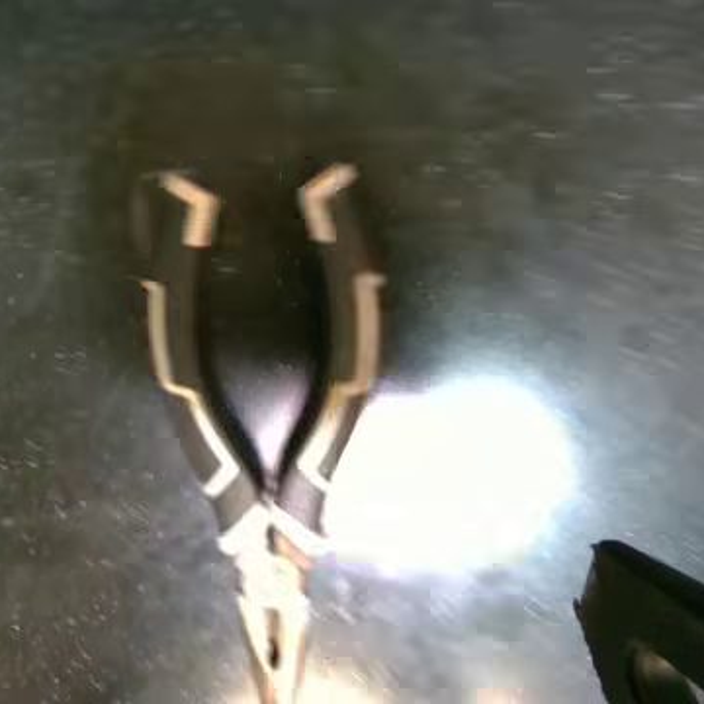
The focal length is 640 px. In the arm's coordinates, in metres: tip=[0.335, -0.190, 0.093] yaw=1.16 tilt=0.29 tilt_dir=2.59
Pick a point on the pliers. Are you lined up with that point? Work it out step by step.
Pliers: pixel (270, 538)
Going straight down, the gripper lands at: (267, 430)
Error right in the image ≈ 0.002 m
Error up in the image ≈ -0.024 m
Image right, in the arm's axes = (cos(yaw), sin(yaw)) = (cos(1.16), sin(1.16)) = (0.399, 0.917)
Image up, in the arm's axes = (-sin(yaw), cos(yaw)) = (-0.917, 0.399)
Move = error right × image right + error up × image up = 0.002 × (0.399, 0.917) + (-0.024) × (-0.917, 0.399) = (0.023, -0.008) m
Target = tip + move = (0.335, -0.190) + (0.023, -0.008) = (0.358, -0.198) m
Distance to move = √(0.023² + (-0.008)²) = 0.024 m
Lined up (within 0.02 m)? 0.024 ≥ 0.02, so no
